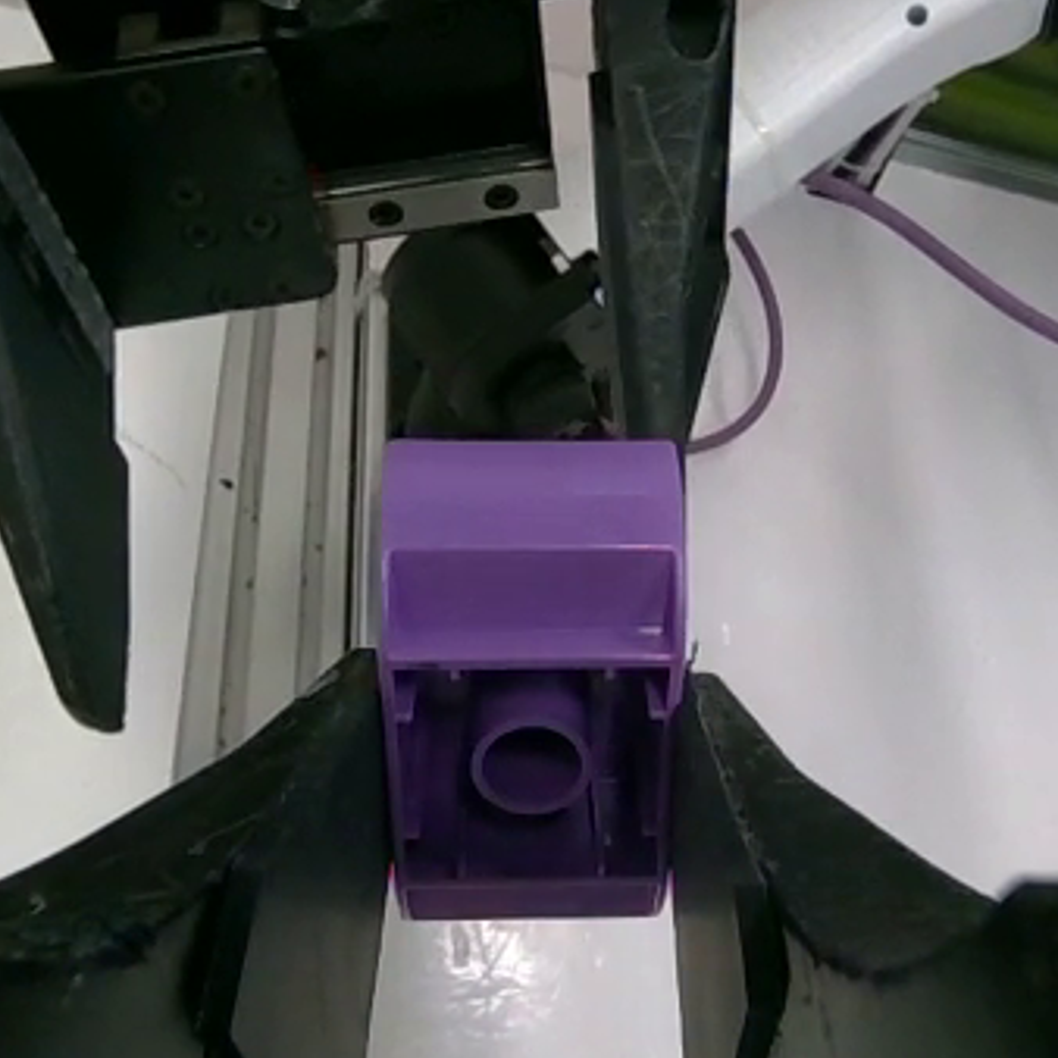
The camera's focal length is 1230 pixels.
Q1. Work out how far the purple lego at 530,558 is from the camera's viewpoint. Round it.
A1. About 5 inches

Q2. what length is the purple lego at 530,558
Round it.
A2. About 2 inches

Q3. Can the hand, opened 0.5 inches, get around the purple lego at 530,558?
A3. No

